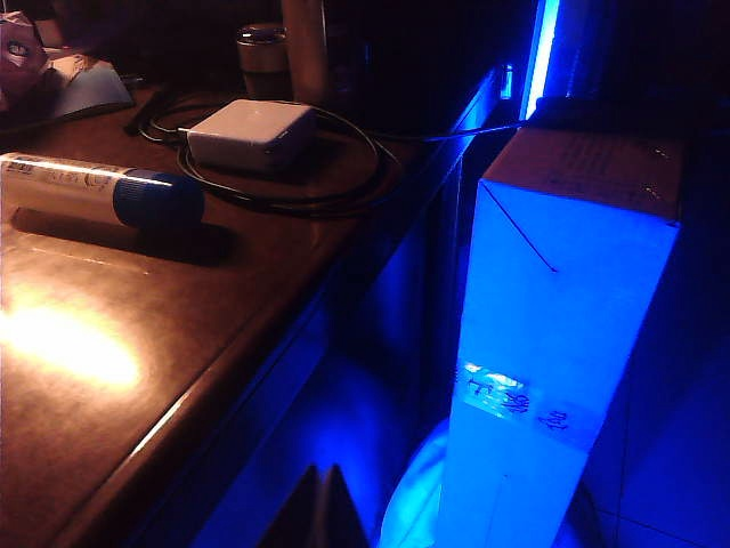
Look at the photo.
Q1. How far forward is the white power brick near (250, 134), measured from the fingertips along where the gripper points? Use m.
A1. Roughly 0.337 m.

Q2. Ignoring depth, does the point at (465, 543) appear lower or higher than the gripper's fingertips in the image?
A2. Lower.

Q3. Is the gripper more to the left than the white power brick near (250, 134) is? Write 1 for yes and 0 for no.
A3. 0

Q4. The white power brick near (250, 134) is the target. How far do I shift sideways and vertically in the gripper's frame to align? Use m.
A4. 0.093 m left, then 0.038 m down.

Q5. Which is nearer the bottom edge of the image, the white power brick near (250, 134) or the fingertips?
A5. The fingertips.

